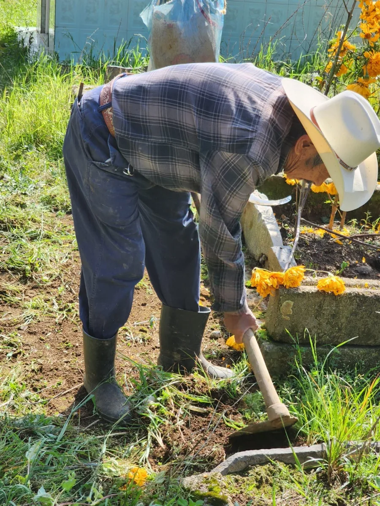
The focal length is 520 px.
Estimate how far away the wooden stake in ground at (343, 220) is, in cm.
364.5
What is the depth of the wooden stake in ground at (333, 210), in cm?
360.4
